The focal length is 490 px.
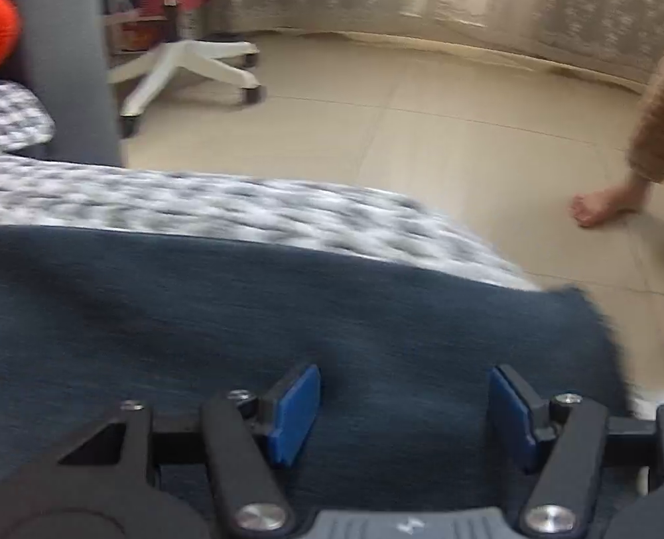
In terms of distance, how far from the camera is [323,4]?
163.7 cm

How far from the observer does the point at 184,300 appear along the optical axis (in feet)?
0.607

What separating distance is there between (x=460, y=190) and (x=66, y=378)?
0.936 metres

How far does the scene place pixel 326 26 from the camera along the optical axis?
169.6cm

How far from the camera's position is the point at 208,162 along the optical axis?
3.555ft

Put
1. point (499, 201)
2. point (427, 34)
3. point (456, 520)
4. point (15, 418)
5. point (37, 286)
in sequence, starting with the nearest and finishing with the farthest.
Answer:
point (456, 520) < point (15, 418) < point (37, 286) < point (499, 201) < point (427, 34)

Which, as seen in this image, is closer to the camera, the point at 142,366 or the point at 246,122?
the point at 142,366

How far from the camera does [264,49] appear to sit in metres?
1.669

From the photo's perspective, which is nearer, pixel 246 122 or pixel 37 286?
pixel 37 286

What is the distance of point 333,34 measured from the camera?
1.724 m

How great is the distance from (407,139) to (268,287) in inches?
40.93

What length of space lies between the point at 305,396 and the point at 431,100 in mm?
1368

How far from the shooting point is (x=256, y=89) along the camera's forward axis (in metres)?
1.286

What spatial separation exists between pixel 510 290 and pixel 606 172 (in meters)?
1.093

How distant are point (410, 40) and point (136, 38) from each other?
98.5cm

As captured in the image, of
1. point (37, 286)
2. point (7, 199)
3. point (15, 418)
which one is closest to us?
point (15, 418)

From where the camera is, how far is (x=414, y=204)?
0.891 feet

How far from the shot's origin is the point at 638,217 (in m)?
0.931

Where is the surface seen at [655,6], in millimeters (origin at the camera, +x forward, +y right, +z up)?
(1251, 1086, 922)

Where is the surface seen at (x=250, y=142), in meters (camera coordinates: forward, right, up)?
(1.150, -0.201, 0.301)

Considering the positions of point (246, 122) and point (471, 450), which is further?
point (246, 122)

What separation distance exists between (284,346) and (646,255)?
0.918 m

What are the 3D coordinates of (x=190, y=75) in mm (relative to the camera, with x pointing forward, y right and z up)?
(1477, -478, 622)
